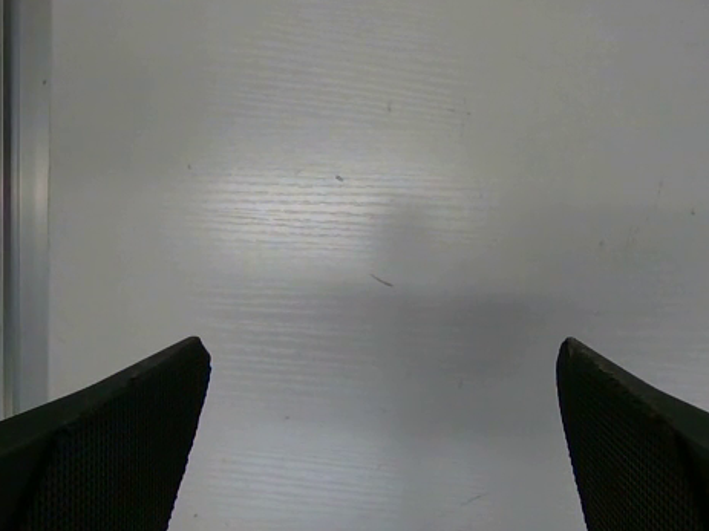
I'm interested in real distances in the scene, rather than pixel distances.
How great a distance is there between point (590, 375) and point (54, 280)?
0.292 m

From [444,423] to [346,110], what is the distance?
0.170m

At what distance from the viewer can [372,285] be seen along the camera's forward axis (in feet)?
1.024

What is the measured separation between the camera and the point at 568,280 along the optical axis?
0.998 ft

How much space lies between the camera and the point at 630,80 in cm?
29.6

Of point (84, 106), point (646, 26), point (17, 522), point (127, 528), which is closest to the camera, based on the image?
point (17, 522)

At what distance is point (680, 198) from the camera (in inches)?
11.70

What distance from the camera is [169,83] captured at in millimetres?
314

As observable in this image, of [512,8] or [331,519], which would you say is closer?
[512,8]

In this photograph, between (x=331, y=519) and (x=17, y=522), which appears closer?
(x=17, y=522)

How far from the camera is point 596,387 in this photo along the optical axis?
112 mm

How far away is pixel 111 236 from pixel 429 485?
21.2cm

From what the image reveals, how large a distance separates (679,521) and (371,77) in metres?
0.266

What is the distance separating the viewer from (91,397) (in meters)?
0.106

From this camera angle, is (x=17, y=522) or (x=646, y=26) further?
(x=646, y=26)

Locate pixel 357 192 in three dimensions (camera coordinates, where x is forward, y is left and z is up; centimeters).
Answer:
(31.0, -0.2, 3.7)

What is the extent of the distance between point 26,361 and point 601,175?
12.81 inches

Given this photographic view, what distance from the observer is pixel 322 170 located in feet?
1.019

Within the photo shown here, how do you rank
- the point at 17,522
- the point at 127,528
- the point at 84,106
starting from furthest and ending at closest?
the point at 84,106, the point at 127,528, the point at 17,522

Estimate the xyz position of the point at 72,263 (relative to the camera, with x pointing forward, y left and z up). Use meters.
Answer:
(0.323, 0.146, 0.001)

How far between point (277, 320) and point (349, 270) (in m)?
0.046

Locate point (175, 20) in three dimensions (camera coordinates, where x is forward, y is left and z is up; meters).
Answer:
(0.312, 0.090, 0.123)

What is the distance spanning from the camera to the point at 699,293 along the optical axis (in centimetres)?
29.9
